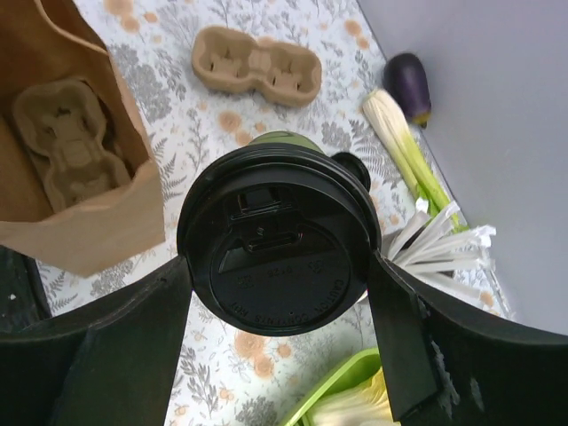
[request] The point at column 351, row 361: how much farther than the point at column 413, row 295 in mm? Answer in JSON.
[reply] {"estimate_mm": 386}
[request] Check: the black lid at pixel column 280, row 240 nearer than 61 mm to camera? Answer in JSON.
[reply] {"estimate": false}
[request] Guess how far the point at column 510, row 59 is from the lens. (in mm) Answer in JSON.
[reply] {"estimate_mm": 534}
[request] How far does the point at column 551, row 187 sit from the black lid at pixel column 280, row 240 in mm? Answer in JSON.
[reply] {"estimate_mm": 586}
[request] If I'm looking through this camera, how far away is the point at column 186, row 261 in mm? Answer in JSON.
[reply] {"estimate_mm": 136}
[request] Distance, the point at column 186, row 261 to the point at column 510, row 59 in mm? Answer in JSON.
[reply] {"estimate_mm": 615}
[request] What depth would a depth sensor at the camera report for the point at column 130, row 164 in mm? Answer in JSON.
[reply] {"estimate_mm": 528}
